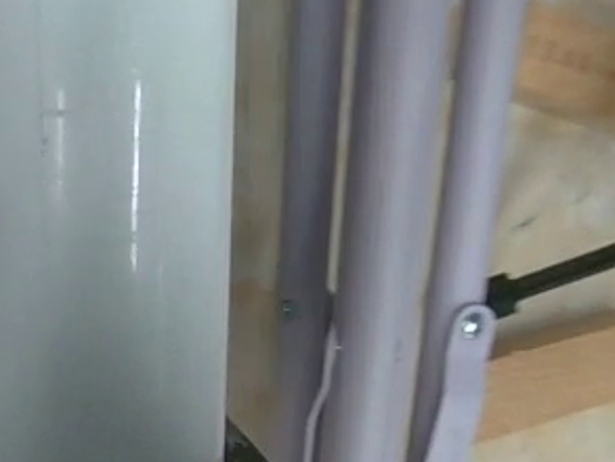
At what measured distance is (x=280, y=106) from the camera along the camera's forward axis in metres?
0.26

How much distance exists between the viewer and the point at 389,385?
21.0 cm

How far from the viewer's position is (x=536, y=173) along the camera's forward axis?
1.018ft

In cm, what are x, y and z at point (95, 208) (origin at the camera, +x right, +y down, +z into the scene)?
(-2.0, -0.2, 8.5)

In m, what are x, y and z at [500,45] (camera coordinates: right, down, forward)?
(0.041, -0.040, 0.220)

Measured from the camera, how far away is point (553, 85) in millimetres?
295

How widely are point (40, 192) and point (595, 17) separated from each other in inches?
10.53

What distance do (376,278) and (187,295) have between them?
11.1 centimetres

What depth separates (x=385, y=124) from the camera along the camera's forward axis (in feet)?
0.63

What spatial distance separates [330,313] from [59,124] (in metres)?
0.14

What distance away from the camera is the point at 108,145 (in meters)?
0.08

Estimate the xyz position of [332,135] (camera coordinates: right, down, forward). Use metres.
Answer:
(0.005, -0.023, 0.227)

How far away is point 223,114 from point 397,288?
0.385 feet

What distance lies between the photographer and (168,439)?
0.307 feet

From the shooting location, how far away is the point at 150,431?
0.09 metres

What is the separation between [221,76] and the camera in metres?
0.09
